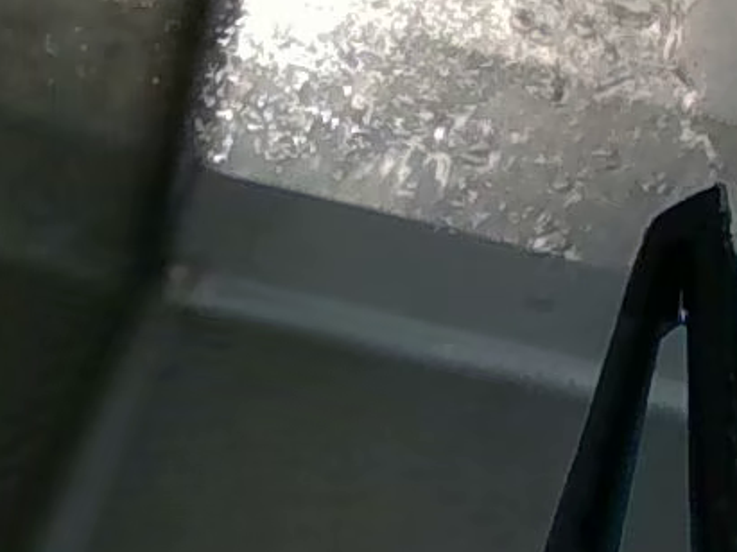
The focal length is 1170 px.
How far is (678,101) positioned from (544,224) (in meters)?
0.063

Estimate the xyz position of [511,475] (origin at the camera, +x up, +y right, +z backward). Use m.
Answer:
(-0.068, 0.049, -0.392)

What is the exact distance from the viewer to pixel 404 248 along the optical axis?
402 mm

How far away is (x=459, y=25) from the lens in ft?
1.169

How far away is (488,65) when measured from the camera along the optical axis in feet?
1.191

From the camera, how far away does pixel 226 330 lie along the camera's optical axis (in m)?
0.413

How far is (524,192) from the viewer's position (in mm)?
389

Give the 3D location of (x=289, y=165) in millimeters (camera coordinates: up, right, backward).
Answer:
(35, -23, -385)

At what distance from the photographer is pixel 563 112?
372 mm

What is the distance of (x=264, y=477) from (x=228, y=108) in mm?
114

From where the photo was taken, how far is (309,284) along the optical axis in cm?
41.2

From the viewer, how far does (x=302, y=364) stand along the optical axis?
41.0 cm

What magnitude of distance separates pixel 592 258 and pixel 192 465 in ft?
0.485

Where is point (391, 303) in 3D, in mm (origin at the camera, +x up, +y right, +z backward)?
(-10, 10, -416)

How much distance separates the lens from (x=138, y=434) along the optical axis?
0.375 metres
